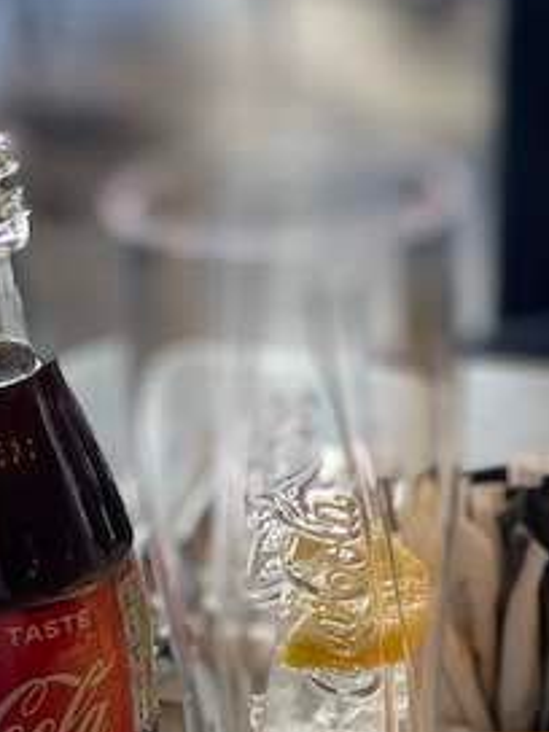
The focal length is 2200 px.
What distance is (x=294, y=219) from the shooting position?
3.36 m

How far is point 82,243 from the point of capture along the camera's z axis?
3266 mm

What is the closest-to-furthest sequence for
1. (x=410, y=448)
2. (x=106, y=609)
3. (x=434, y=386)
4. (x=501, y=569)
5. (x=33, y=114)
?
(x=106, y=609)
(x=501, y=569)
(x=410, y=448)
(x=434, y=386)
(x=33, y=114)

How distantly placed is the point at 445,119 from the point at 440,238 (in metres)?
0.55

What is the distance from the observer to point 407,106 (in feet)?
12.6

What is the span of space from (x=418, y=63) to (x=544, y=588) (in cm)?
354

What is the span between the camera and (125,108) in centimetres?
388

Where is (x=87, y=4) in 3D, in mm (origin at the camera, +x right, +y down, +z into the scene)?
(-388, -749, 4612)

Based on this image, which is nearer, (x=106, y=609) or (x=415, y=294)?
(x=106, y=609)

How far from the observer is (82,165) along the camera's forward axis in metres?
3.58

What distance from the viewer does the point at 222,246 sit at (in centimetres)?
324

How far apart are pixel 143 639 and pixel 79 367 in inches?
21.1

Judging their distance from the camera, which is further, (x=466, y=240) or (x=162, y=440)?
(x=466, y=240)

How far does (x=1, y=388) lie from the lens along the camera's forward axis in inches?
21.0

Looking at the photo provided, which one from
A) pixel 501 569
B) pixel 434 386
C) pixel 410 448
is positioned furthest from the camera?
pixel 434 386

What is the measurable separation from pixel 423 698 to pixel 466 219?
2.76m

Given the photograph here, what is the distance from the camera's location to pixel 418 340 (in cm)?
279

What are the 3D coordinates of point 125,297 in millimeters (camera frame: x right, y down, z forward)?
(-208, -95, 3075)

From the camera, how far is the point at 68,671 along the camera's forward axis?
527mm

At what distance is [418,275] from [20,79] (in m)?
1.19

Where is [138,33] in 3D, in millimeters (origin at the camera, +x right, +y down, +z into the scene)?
(-269, -656, 4394)

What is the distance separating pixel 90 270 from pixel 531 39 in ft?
5.29

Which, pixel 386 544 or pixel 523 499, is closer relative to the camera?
pixel 386 544
